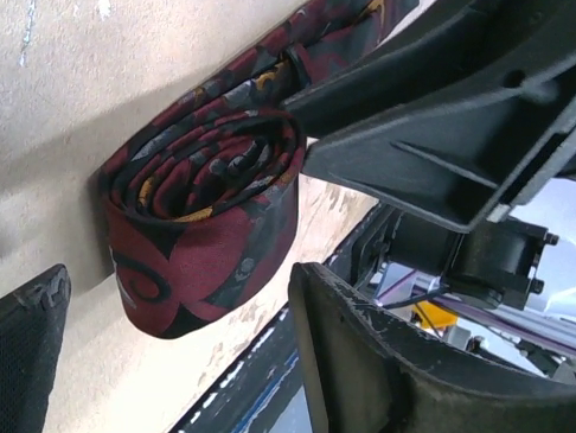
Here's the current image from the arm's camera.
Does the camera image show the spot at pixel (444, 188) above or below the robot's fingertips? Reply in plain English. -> In the camera image, the spot at pixel (444, 188) is above the robot's fingertips.
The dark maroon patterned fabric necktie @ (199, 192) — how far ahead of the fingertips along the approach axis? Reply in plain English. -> Only counting the approach direction, the dark maroon patterned fabric necktie @ (199, 192) is forward of the fingertip plane by 3.9 cm.
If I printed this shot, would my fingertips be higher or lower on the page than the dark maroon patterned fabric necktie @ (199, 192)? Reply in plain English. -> The fingertips are lower in the shot.
